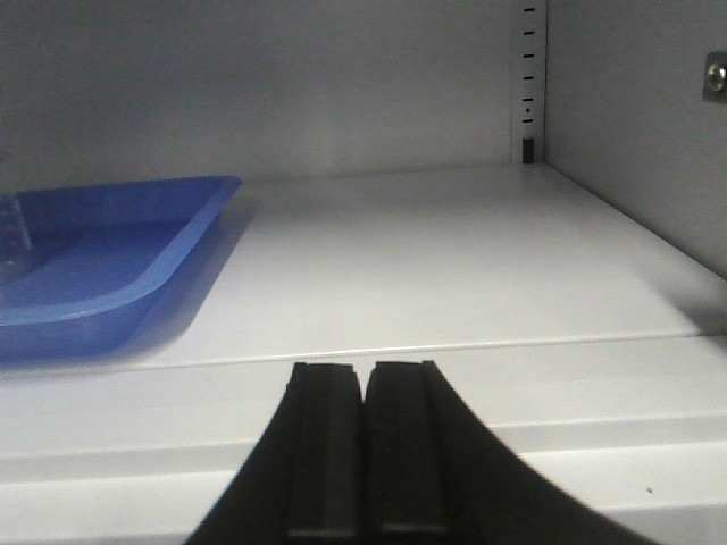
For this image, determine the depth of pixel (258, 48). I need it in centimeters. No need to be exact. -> about 54 cm
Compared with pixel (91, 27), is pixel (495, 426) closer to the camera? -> yes
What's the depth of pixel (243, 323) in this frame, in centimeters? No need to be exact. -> about 28 cm
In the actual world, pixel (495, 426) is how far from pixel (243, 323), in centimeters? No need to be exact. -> about 14 cm
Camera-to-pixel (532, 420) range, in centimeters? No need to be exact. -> about 19 cm
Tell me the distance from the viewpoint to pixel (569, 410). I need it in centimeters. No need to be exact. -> about 19 cm
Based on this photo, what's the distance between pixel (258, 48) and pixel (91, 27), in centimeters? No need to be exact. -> about 16 cm
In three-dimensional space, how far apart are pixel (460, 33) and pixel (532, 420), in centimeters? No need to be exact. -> about 44 cm
